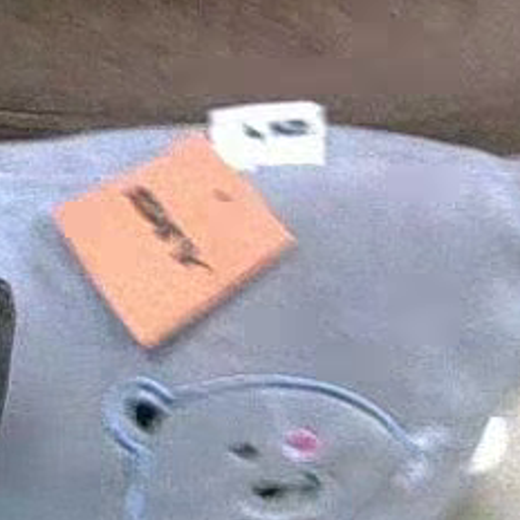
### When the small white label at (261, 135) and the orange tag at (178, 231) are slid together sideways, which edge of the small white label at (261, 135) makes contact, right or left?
Left

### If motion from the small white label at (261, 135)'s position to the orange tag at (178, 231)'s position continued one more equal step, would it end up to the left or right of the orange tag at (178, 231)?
Left

